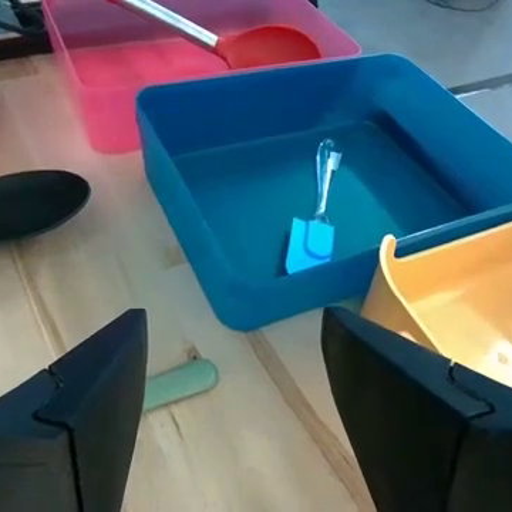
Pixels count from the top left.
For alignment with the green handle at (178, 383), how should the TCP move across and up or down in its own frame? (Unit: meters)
left 0.023 m / down 0.106 m
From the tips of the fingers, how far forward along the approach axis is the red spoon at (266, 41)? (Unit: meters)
0.417 m
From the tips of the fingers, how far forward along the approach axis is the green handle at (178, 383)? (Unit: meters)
0.123 m
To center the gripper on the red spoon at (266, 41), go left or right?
right
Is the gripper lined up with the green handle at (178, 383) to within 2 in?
no
